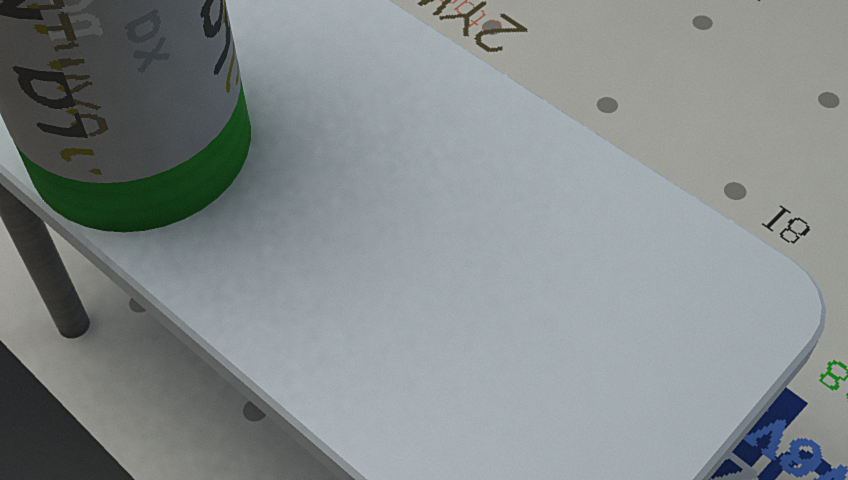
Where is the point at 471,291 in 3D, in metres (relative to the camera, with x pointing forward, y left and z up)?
(0.220, -0.008, -0.009)

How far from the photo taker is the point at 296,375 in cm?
21.2

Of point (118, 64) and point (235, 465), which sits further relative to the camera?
point (235, 465)

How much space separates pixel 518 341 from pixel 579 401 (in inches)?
0.59

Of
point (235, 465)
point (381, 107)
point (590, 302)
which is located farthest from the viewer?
point (235, 465)

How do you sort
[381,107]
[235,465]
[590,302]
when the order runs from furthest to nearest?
[235,465] > [381,107] > [590,302]

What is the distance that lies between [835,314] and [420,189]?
0.486ft

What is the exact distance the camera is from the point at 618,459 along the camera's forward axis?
202 millimetres

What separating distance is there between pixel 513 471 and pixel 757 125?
0.20 metres

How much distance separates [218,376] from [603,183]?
0.434 feet

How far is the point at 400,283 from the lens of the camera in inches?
8.73

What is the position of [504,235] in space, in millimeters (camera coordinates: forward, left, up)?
(227, -15, 1)

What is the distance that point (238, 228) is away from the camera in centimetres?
22.9

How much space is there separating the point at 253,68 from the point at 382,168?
0.04 metres

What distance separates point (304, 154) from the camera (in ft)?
0.78

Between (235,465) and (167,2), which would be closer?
(167,2)

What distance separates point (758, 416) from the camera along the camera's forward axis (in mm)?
210

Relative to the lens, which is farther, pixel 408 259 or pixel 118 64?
pixel 408 259

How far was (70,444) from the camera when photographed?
1.025 feet

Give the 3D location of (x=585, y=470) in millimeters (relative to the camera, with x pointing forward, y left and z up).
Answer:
(201, -26, -37)

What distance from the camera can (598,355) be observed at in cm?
21.3

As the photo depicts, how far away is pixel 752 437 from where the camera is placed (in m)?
0.31
